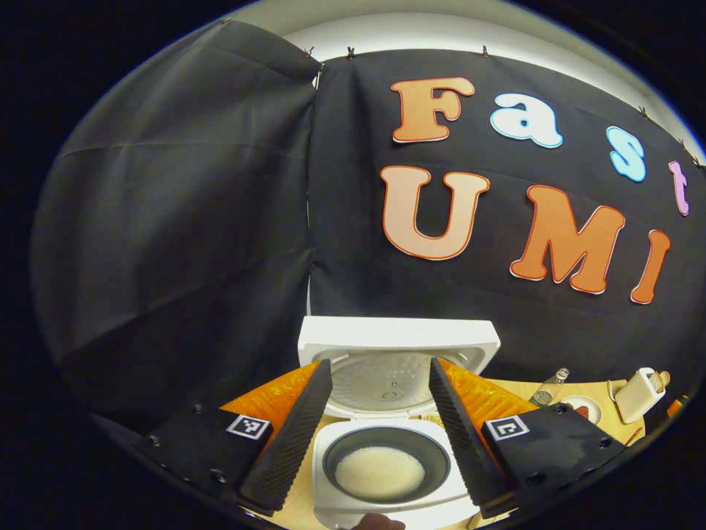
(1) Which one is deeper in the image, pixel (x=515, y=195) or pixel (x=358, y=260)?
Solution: Pixel (x=358, y=260), it's more distant.
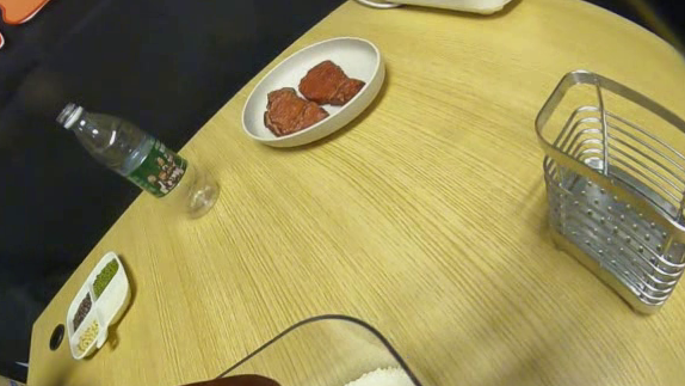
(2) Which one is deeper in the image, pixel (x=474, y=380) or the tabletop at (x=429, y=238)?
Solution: The tabletop at (x=429, y=238), it's more distant.
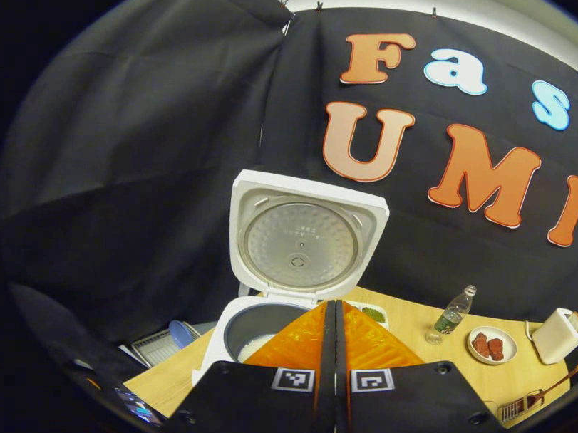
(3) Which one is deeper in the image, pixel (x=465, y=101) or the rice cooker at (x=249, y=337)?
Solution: Pixel (x=465, y=101), it's more distant.
